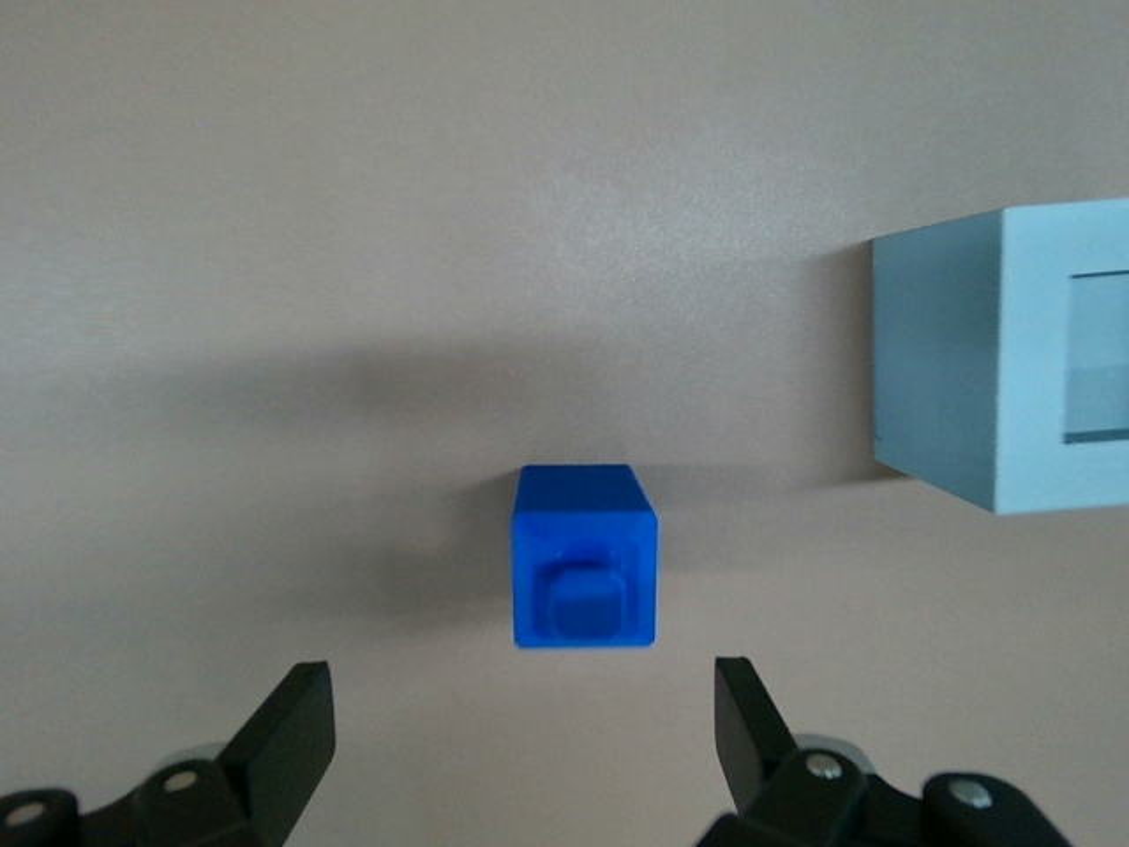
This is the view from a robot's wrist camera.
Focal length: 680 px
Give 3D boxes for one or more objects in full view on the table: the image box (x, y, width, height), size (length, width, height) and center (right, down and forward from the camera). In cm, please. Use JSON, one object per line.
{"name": "blue plastic block", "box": [512, 466, 146, 182], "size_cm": [4.5, 4.4, 8.0], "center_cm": [0.6, 4.3, 24.1]}

